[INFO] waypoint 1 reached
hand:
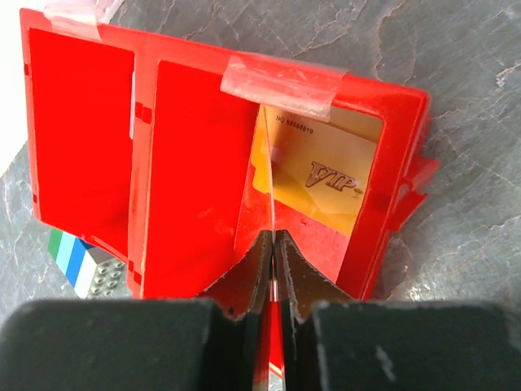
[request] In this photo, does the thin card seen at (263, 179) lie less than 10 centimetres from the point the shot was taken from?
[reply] No
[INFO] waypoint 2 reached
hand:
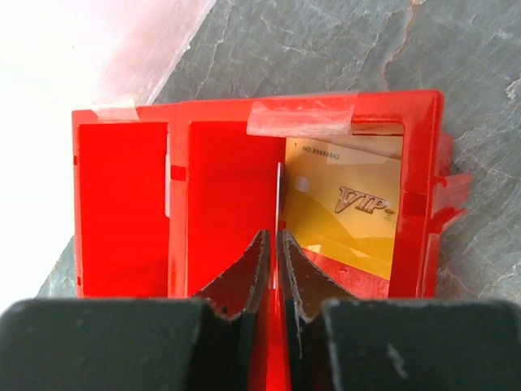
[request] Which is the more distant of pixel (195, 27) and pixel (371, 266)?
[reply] Pixel (195, 27)
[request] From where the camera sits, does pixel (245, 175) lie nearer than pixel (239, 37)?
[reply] Yes
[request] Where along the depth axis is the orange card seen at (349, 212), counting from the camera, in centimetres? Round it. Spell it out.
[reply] Nineteen centimetres
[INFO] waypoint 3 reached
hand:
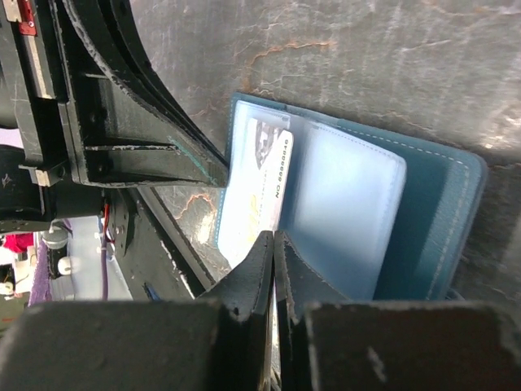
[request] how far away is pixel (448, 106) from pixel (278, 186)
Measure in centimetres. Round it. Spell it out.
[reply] Eight centimetres
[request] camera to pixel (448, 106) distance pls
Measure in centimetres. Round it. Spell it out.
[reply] Eleven centimetres
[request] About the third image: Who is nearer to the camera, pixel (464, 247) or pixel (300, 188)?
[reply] Pixel (464, 247)
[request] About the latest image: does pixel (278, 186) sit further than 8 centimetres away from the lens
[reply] Yes
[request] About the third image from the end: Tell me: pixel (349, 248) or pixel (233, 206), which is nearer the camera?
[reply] Pixel (349, 248)
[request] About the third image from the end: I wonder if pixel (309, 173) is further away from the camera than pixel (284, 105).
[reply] Yes
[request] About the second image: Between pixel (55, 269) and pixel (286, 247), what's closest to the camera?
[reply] Pixel (286, 247)
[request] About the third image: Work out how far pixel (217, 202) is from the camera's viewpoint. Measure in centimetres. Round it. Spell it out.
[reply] Twenty-four centimetres
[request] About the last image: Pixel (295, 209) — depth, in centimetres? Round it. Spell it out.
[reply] Seventeen centimetres
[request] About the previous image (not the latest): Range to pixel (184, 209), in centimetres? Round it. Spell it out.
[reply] Eighteen centimetres
